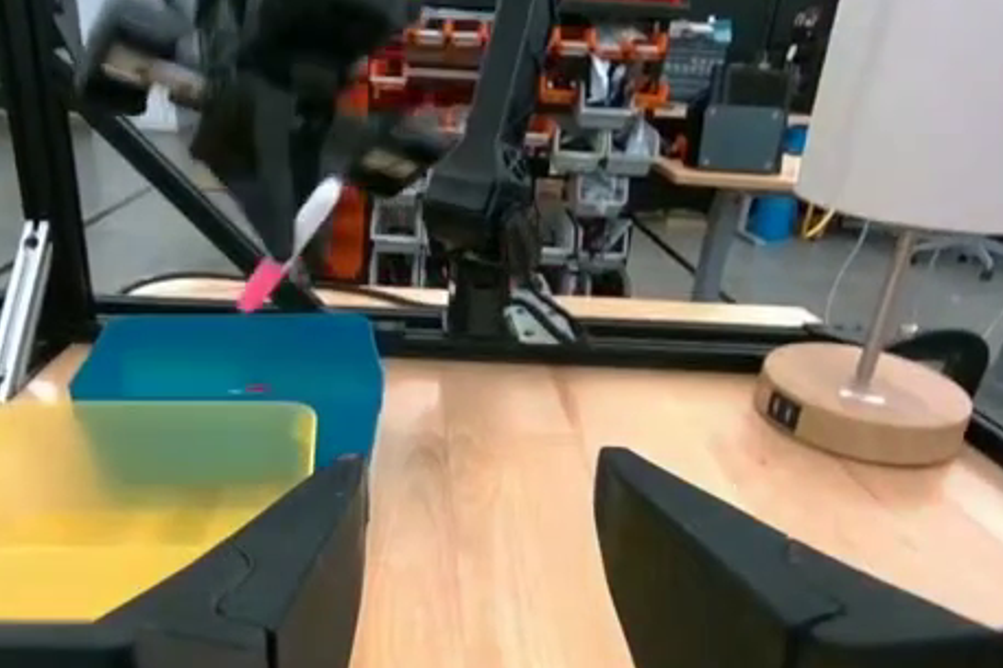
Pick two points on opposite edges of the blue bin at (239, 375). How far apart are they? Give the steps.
Actual span ≈ 18.3 cm
Opposite edges: (71, 390), (382, 390)
Span in the image = 382 − 71 = 311 px
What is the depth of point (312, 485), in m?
0.09
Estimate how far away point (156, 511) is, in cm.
40.8
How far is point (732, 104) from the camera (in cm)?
207.4
